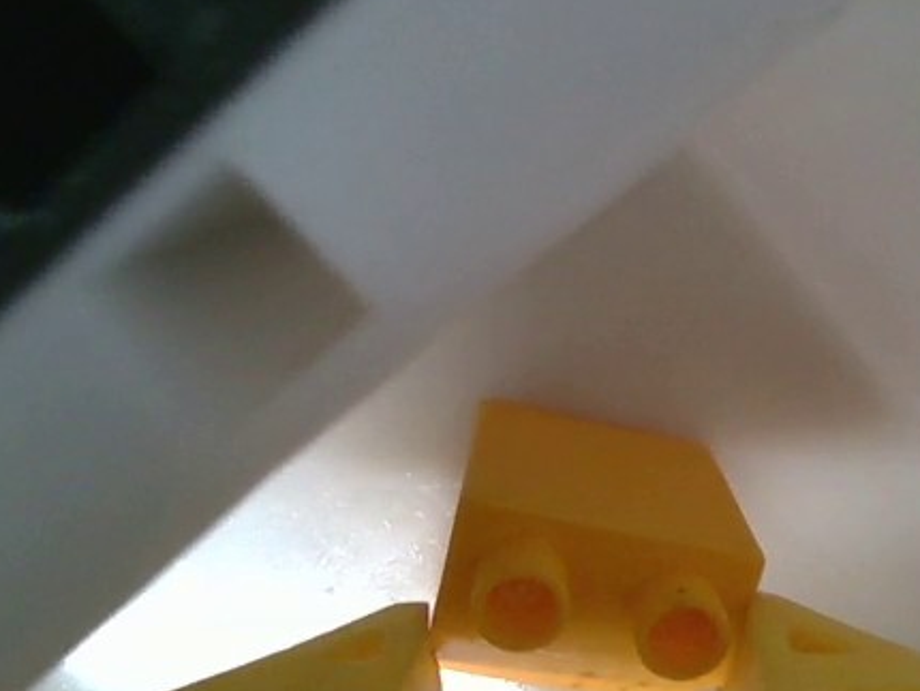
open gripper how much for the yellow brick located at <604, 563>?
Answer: 3.1 cm.
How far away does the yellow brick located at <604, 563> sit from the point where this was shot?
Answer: 8.4 cm.
